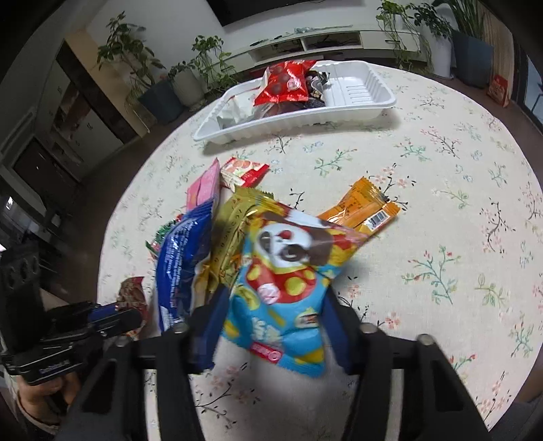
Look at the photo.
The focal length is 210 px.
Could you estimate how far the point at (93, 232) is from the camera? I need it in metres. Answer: It's about 1.580 metres away.
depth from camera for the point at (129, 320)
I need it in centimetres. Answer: Somewhere near 12.7 centimetres.
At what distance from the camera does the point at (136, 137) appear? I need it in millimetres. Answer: Somewhere near 2391 millimetres.
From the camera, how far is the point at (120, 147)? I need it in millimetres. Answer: 2536 millimetres, roughly.
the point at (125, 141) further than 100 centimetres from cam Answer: Yep
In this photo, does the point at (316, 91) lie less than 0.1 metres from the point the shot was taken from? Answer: Nope
